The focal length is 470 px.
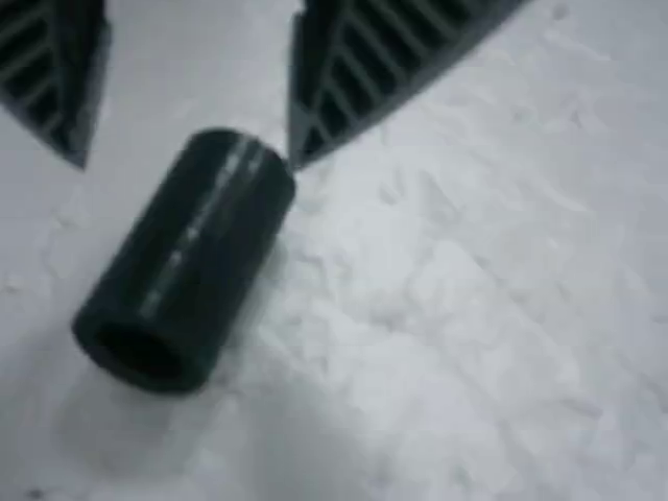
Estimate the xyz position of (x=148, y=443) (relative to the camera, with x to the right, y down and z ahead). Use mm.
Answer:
(-69, 68, 168)

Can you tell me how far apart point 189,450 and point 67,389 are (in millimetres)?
47

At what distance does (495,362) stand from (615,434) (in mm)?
59

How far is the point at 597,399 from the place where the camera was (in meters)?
0.191

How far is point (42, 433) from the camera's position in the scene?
163 mm

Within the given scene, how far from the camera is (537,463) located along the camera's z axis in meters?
0.183

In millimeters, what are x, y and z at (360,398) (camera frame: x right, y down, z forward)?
(6, 55, 177)

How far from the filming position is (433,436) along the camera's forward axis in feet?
0.598

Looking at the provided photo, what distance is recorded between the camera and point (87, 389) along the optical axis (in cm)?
16.6

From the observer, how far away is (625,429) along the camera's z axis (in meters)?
0.192

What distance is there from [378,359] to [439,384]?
0.026m

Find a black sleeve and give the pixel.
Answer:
[188,276]

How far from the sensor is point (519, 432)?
0.183 meters

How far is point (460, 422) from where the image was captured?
0.183m
